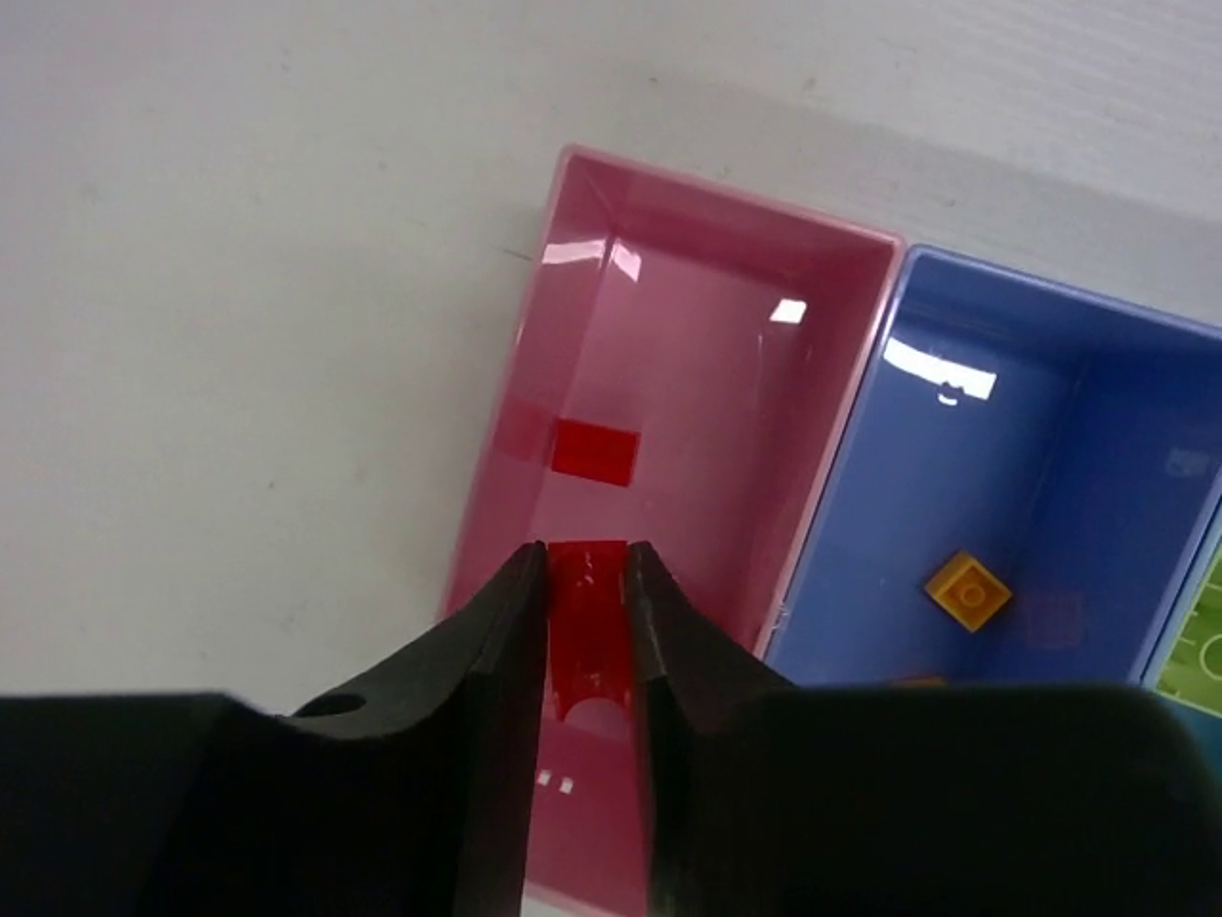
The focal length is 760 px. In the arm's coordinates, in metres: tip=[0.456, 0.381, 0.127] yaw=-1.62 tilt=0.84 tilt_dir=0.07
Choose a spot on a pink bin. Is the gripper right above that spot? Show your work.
Pink bin: at (726, 207)
Going straight down, the gripper lands at: (588, 561)
Gap right in the picture: about 0.028 m
Gap up in the picture: about 0.075 m
Picture right, in the arm's axes = (cos(yaw), sin(yaw)) = (cos(-1.62), sin(-1.62)) = (-0.049, -0.999)
Picture up, in the arm's axes = (-sin(yaw), cos(yaw)) = (0.999, -0.049)
Move = gap right * picture right + gap up * picture up = 0.028 * (-0.049, -0.999) + 0.075 * (0.999, -0.049) = (0.074, -0.032) m
Target = tip + move = (0.456, 0.381) + (0.074, -0.032) = (0.530, 0.349) m
Distance to move = sqrt(0.074^2 + (-0.032)^2) = 0.081 m
Lined up (within 0.02 m)? 0.081 >= 0.02, so no
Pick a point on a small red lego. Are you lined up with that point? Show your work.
Small red lego: at (585, 631)
Going straight down, the gripper lands at: (588, 561)
Gap right in the picture: about 0.002 m
Gap up in the picture: about -0.011 m
Picture right, in the arm's axes = (cos(yaw), sin(yaw)) = (cos(-1.62), sin(-1.62)) = (-0.049, -0.999)
Picture up, in the arm's axes = (-sin(yaw), cos(yaw)) = (0.999, -0.049)
Move = gap right * picture right + gap up * picture up = 0.002 * (-0.049, -0.999) + (-0.011) * (0.999, -0.049) = (-0.011, -0.001) m
Target = tip + move = (0.456, 0.381) + (-0.011, -0.001) = (0.445, 0.380) m
Distance to move = sqrt((-0.011)^2 + (-0.001)^2) = 0.011 m
Lined up (within 0.02 m)? 0.011 < 0.02, so yes
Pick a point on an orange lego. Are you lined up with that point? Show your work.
Orange lego: at (961, 591)
Going straight down, the gripper lands at: (588, 561)
Gap right in the picture: about 0.096 m
Gap up in the picture: about -0.022 m
Picture right, in the arm's axes = (cos(yaw), sin(yaw)) = (cos(-1.62), sin(-1.62)) = (-0.049, -0.999)
Picture up, in the arm's axes = (-sin(yaw), cos(yaw)) = (0.999, -0.049)
Move = gap right * picture right + gap up * picture up = 0.096 * (-0.049, -0.999) + (-0.022) * (0.999, -0.049) = (-0.027, -0.095) m
Target = tip + move = (0.456, 0.381) + (-0.027, -0.095) = (0.429, 0.286) m
Distance to move = sqrt((-0.027)^2 + (-0.095)^2) = 0.099 m
Lined up (within 0.02 m)? 0.099 >= 0.02, so no
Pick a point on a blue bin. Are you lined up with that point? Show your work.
Blue bin: at (1070, 438)
Going straight down, the gripper lands at: (588, 561)
Gap right in the picture: about 0.124 m
Gap up in the picture: about 0.022 m
Picture right, in the arm's axes = (cos(yaw), sin(yaw)) = (cos(-1.62), sin(-1.62)) = (-0.049, -0.999)
Picture up, in the arm's axes = (-sin(yaw), cos(yaw)) = (0.999, -0.049)
Move = gap right * picture right + gap up * picture up = 0.124 * (-0.049, -0.999) + 0.022 * (0.999, -0.049) = (0.016, -0.125) m
Target = tip + move = (0.456, 0.381) + (0.016, -0.125) = (0.472, 0.256) m
Distance to move = sqrt(0.016^2 + (-0.125)^2) = 0.126 m
Lined up (within 0.02 m)? 0.126 >= 0.02, so no
